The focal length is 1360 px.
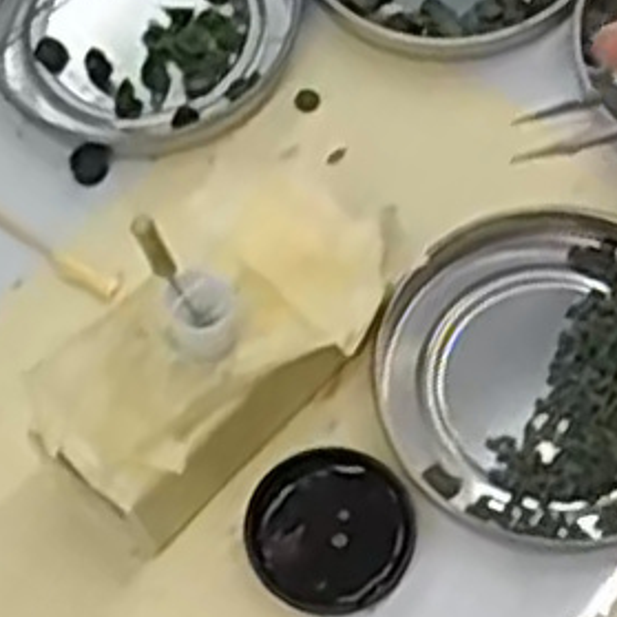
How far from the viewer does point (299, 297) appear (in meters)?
0.282

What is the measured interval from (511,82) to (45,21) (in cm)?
12.1

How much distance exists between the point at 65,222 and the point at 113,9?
0.063 metres

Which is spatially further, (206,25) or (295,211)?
(206,25)

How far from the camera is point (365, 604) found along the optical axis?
285mm

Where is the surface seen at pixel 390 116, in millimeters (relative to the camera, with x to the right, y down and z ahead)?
(20, -47, 336)

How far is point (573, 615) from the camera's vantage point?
0.281 m

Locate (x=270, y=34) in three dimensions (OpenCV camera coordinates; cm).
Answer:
(-0.9, -6.9, 35.0)

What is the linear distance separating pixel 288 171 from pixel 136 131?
5.9 cm

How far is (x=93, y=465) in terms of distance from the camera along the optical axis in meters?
0.265

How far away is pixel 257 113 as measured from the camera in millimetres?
341

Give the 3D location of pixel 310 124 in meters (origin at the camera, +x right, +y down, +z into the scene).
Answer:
(0.001, -0.045, 0.338)

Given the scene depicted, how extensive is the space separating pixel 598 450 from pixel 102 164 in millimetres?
136

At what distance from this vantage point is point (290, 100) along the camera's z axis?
342 mm

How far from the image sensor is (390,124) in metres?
0.335

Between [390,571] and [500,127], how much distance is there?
11.0 centimetres

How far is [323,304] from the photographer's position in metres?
0.280

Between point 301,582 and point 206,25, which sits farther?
point 206,25

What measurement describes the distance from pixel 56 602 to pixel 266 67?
143 millimetres

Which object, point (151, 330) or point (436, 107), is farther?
point (436, 107)

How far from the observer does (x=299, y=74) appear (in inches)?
13.59
